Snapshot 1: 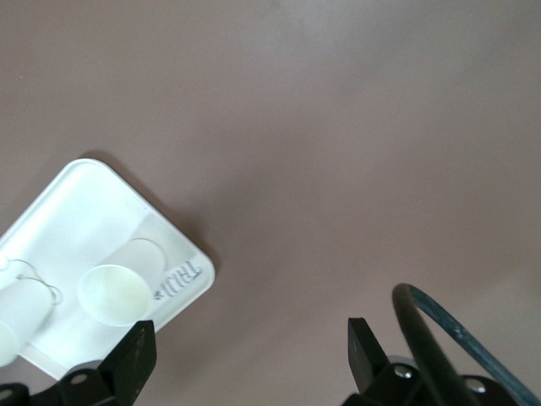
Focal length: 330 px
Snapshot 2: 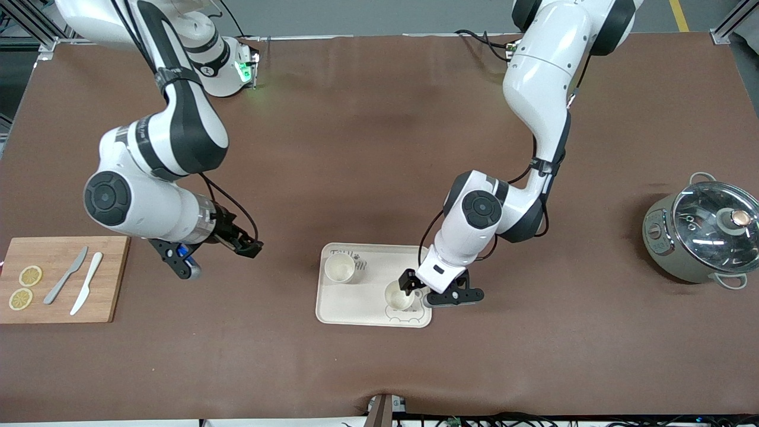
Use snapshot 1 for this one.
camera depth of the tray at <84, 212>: 0.395 metres
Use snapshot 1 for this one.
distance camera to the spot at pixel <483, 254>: 0.415 metres
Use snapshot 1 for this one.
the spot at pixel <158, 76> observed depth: 0.345 metres
